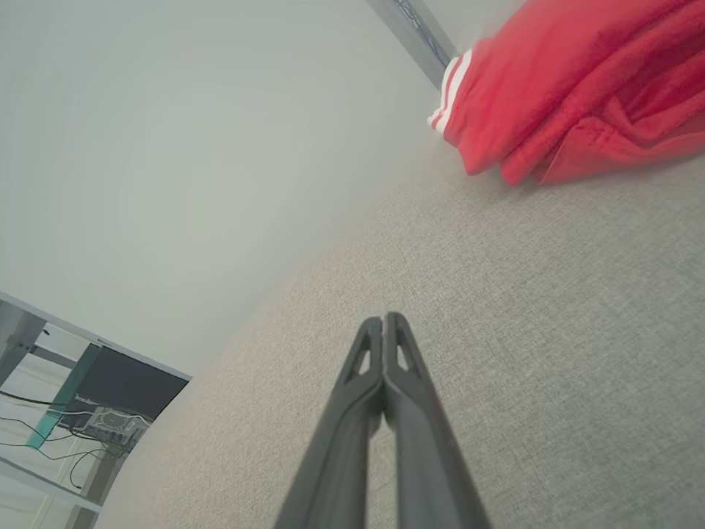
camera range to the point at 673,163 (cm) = 15.4
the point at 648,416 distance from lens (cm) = 11.9
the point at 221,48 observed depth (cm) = 57.8
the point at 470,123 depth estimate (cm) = 23.2
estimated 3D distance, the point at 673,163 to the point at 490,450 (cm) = 15.7
